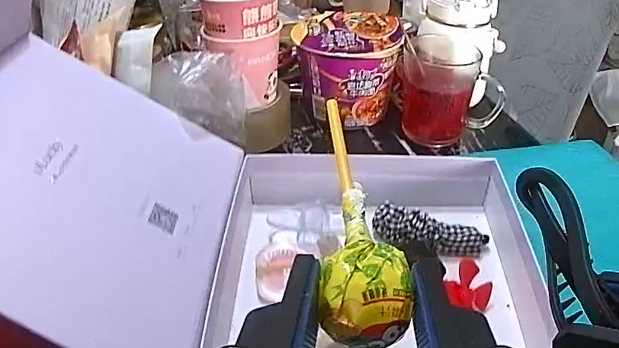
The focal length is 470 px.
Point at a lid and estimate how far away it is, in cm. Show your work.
Location: (352, 32)
Edges: (291, 33), (403, 33)
Size in pixels = 403 - 291 = 112 px
Physical size ≈ 13.0 cm
Distance from the camera = focal length × physical size / size in pixels = 470 × 13.0 / 112 = 54.6 cm
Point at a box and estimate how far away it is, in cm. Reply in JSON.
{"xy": [284, 180], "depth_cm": 40.3}
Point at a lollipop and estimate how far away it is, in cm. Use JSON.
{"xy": [364, 304], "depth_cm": 10.2}
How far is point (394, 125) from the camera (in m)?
0.566
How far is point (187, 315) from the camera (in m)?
0.248
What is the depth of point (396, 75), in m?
0.546
